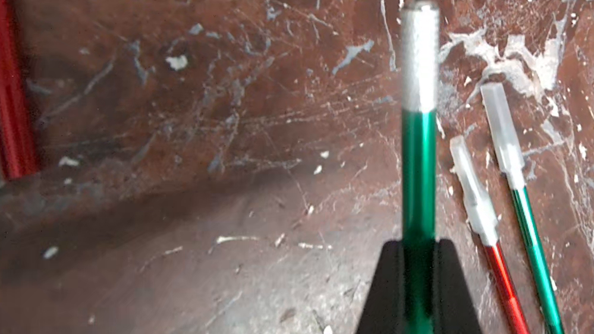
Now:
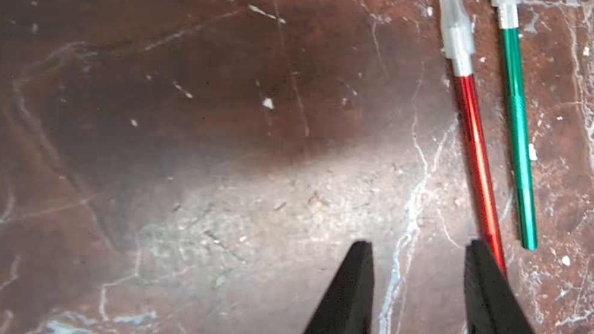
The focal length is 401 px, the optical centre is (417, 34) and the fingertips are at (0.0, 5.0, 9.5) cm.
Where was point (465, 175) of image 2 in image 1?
[504, 328]
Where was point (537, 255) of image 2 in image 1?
out of view
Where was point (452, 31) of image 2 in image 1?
[476, 208]
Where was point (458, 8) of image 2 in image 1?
[475, 183]
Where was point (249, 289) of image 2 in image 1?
out of view
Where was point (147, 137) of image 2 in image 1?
out of view
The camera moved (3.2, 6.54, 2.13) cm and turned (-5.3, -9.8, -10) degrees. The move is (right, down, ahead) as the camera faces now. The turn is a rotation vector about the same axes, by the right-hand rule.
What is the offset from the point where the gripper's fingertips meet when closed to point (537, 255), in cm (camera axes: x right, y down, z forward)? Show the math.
Match in image 1: out of view, so can't triangulate
Estimated depth ≈ 18.8 cm
Right of the camera ≈ 5.6 cm
Down from the camera ≈ 9.8 cm
Offset = (right, down, depth) - fingertips = (5.6, 9.8, 18.8) - (0.0, 5.0, 9.5) = (5.6, 4.8, 9.3) cm
Would the fingertips close on that exact spot? no
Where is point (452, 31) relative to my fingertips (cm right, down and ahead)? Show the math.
Match in image 1: (476, 208)
Lens distortion: small, but non-square pixels can throw off triangulation
Estimated depth ≈ 16.1 cm
Right of the camera = (x - centre x) * depth / focal length = (452 - 417) * 16.1 / 401 = 1.4 cm
Down from the camera = (y - centre y) * depth / focal length = (31 - 34) * 16.1 / 401 = -0.1 cm
Offset = (right, down, depth) - fingertips = (1.4, -0.1, 16.1) - (0.0, 5.0, 9.5) = (1.4, -5.1, 6.6) cm
Would the fingertips close on that exact spot? no
